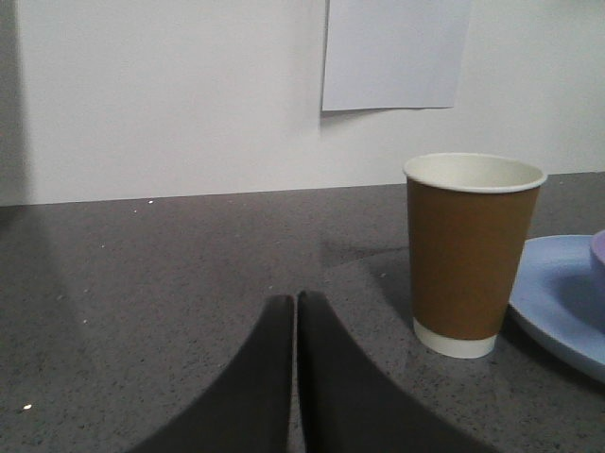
sensor-to-plate distance = 36.5cm
farther from lens, the grey table or the cup = the grey table
physical length of the cup = 14.3cm
measured distance the cup to the grey table = 26.9cm
